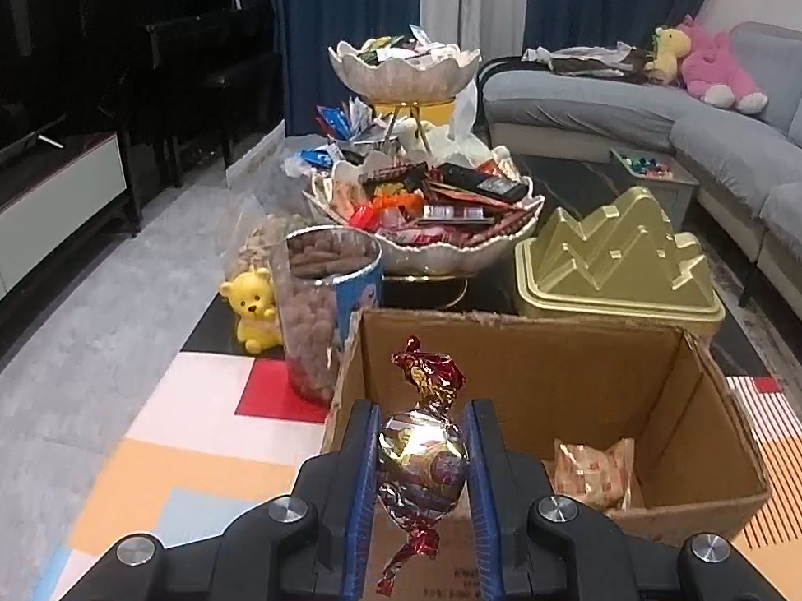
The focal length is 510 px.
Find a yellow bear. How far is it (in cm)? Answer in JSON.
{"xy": [251, 296], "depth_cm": 49.4}
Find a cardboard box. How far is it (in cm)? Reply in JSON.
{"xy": [598, 381], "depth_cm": 34.6}
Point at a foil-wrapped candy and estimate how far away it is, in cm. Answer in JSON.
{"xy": [419, 445], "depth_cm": 10.8}
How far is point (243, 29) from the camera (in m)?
2.045
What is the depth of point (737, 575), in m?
0.056
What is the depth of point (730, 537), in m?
0.219
